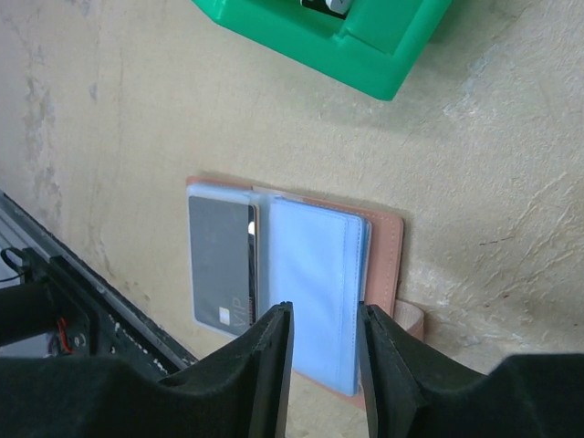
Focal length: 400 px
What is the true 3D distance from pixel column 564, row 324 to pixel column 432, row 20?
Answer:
4.7 inches
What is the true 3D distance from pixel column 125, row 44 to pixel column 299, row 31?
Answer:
9.5 inches
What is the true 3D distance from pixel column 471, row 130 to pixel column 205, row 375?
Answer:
5.2 inches
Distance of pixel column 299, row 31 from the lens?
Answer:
5.1 inches
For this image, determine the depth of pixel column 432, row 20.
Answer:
5.0 inches
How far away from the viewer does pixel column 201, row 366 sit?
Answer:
3.3 inches
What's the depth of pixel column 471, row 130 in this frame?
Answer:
6.0 inches
